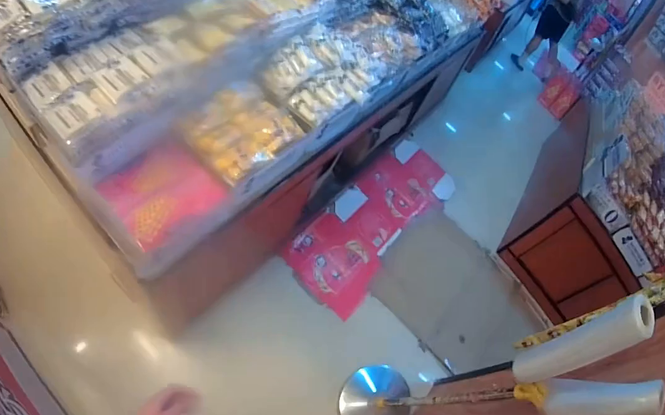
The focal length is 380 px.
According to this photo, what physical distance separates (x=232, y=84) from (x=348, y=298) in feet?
3.747

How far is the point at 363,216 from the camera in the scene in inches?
75.68

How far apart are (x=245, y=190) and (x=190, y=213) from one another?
16.8 cm

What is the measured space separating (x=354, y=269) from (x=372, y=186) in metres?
0.506

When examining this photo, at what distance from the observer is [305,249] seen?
68.65 inches

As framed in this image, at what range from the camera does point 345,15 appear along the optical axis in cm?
121.2

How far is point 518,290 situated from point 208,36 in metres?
1.958

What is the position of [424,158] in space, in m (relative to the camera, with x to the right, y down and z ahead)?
(0.567, -0.300, 2.288)

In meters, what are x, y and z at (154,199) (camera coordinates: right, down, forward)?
(-0.400, -0.024, 0.804)

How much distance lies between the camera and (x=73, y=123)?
61.2 cm

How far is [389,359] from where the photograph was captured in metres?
1.728

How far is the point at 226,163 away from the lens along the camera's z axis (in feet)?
2.817

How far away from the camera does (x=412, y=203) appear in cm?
203.2

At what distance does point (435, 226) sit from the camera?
6.490ft

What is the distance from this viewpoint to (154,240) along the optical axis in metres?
0.770

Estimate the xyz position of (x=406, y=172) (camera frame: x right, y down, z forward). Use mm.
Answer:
(431, -201, 2184)
